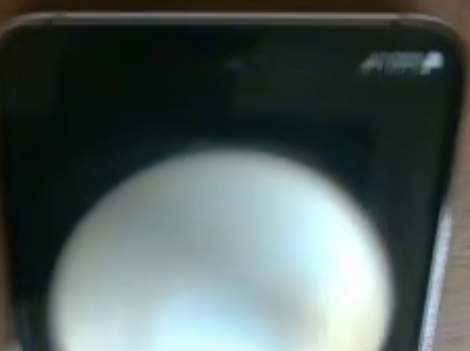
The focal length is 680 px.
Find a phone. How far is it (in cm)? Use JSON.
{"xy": [127, 90], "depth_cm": 10.3}
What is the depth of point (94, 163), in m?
0.107
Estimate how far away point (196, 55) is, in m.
0.102
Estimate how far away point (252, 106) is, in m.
0.105
